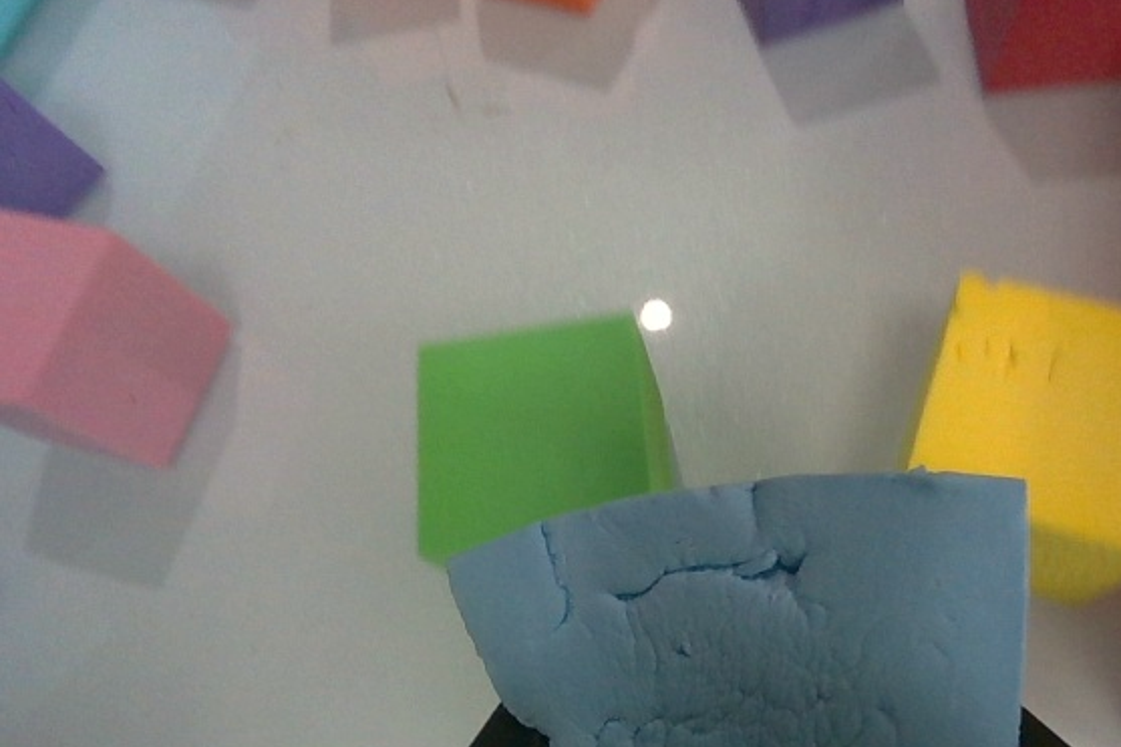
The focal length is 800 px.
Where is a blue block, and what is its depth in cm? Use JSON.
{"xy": [767, 671], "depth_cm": 7.9}
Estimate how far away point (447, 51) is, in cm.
33.6
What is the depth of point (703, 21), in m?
0.32
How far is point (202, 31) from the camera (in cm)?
36.1
